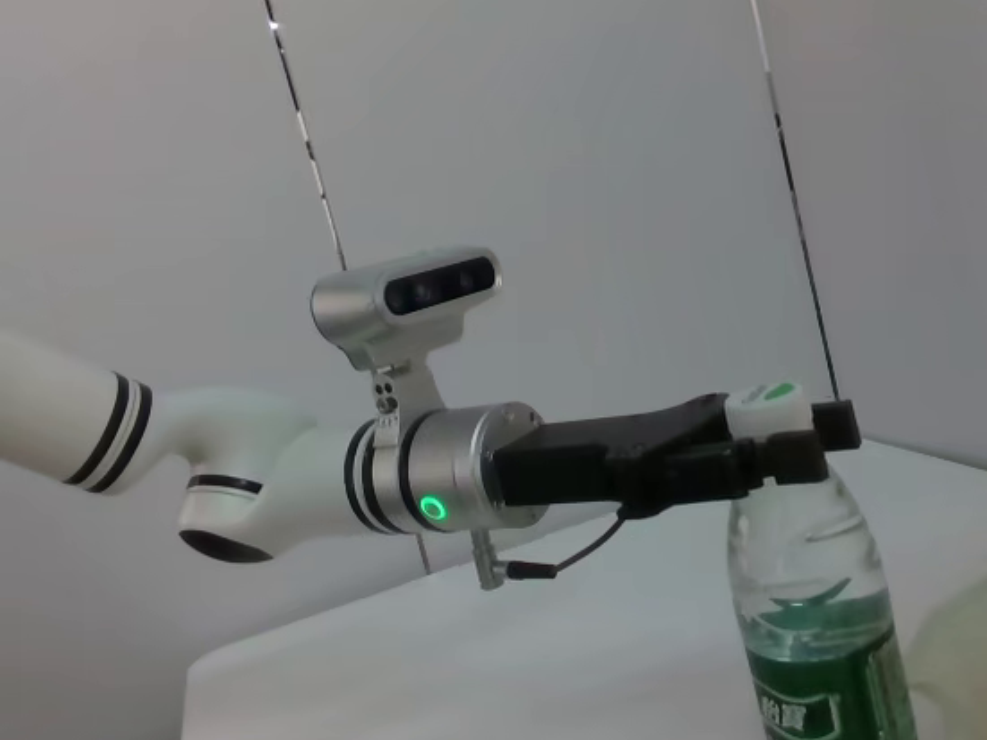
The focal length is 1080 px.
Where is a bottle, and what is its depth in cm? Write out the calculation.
Location: (806, 572)
Opposite edges: (745, 642), (891, 613)
Size in pixels = √((891 − 745)² + (642 − 613)²) = 149 px
Actual size ≈ 5.7 cm
Distance from the camera = focal length × actual size ÷ size in pixels = 1080 × 5.7 ÷ 149 = 41.3 cm
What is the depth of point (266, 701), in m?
0.713
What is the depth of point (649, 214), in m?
0.960
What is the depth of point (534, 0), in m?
0.906
